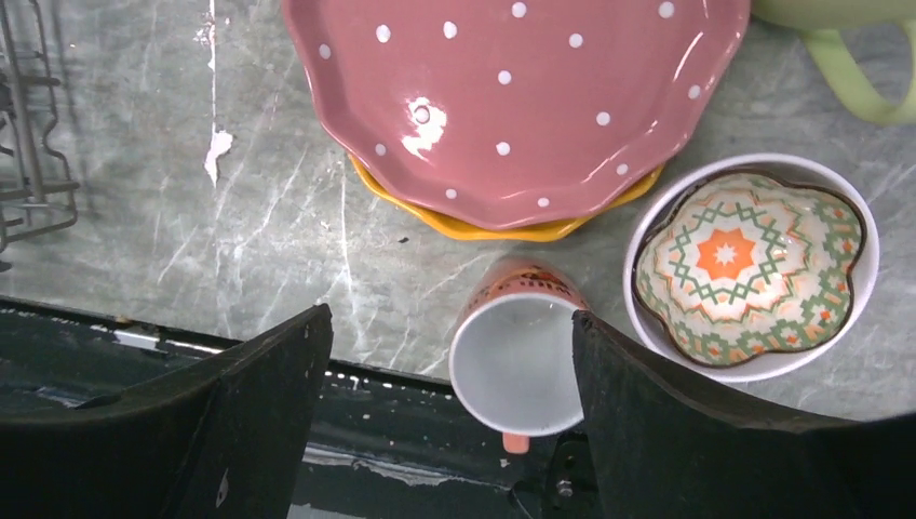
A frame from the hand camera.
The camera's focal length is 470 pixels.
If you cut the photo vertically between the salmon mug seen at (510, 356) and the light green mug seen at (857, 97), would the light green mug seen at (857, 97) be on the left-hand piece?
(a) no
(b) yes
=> (a)
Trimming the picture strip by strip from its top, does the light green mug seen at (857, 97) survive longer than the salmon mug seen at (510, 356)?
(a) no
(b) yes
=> (a)
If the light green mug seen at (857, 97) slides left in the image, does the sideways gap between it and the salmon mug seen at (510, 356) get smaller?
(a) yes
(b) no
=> (a)
